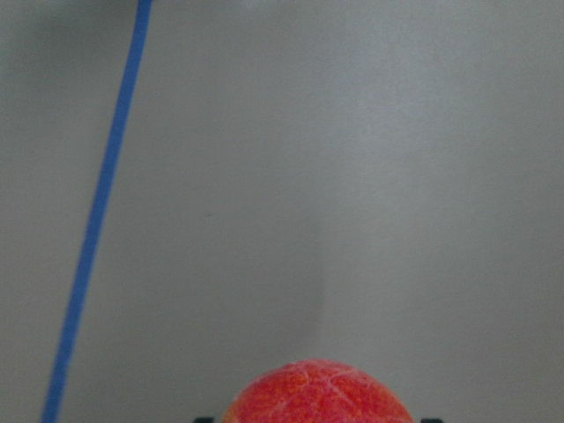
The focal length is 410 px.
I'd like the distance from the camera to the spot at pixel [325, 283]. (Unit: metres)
Close to 0.268 metres.
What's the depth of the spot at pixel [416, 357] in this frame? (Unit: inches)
Its depth is about 10.2 inches.
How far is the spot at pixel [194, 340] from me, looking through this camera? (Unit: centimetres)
Close to 25.9 centimetres.
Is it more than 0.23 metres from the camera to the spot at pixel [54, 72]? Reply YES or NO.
YES.
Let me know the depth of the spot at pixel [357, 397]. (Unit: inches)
It's roughly 6.2 inches from the lens.
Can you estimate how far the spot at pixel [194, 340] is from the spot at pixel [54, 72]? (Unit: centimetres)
I get 21.6 centimetres.
